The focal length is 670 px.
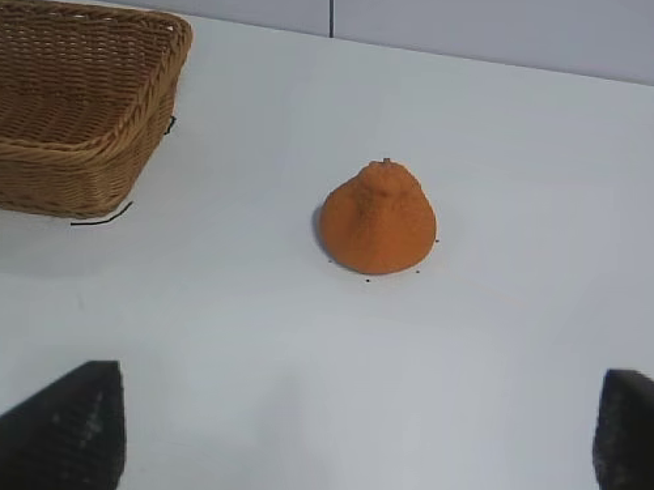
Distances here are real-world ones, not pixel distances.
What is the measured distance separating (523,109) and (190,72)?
322mm

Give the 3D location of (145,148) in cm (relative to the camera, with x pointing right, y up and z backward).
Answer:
(-14.0, 7.5, -53.1)

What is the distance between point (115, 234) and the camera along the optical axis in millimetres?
501

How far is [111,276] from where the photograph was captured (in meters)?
0.471

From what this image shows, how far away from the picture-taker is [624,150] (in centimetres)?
56.3

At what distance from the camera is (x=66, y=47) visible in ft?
1.920

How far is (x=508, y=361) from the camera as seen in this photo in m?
0.413

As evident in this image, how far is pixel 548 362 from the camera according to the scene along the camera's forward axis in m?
0.412

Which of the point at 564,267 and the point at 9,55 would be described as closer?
the point at 564,267

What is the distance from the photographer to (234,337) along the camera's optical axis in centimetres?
43.1

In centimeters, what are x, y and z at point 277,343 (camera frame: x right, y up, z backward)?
(-3.1, -6.2, -42.7)

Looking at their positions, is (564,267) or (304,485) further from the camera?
(564,267)

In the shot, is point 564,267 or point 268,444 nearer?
point 268,444

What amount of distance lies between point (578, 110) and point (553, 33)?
0.084 meters

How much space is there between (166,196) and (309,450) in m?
0.246

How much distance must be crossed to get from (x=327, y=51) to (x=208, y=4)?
141mm

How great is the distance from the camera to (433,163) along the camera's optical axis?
1.821 feet

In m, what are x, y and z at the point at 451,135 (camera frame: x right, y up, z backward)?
(0.110, 0.097, -0.583)

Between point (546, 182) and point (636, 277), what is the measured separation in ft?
0.369

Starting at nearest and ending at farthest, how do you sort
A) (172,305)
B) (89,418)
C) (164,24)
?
(89,418) → (172,305) → (164,24)

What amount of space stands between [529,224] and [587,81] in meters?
0.227

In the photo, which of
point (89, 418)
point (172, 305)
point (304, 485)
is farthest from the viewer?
point (172, 305)

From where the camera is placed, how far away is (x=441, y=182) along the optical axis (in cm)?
53.9
